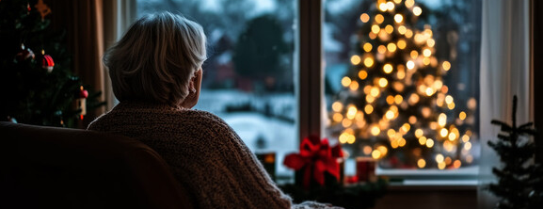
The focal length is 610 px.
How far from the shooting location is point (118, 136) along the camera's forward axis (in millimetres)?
1332

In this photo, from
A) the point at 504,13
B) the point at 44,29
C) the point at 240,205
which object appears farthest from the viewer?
the point at 504,13

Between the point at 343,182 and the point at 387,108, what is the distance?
1.70ft

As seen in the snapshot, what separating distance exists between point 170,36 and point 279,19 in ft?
7.35

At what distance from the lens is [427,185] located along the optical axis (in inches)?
141

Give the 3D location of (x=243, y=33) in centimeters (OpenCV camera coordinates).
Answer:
(-17, -43, 368)

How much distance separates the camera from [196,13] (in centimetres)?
366

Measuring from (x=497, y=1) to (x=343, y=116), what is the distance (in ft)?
3.56

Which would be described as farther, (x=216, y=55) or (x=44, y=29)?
(x=216, y=55)

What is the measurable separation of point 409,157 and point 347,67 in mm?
663

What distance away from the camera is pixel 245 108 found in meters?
3.74

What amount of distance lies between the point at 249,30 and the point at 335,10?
20.8 inches

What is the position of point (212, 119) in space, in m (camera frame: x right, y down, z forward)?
(-0.14, 0.03, 1.46)

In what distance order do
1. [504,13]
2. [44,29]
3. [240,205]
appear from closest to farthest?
[240,205] < [44,29] < [504,13]

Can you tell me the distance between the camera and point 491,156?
3476mm

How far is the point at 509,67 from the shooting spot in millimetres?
3426

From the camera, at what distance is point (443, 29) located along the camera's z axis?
366 cm

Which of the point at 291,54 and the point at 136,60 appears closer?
the point at 136,60

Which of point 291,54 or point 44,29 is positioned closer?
point 44,29

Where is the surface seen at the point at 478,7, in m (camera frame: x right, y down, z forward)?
(1.24, -0.58, 3.65)

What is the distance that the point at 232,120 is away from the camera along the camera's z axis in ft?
12.3

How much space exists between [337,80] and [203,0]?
36.8 inches

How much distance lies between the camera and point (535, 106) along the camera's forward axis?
11.2 ft
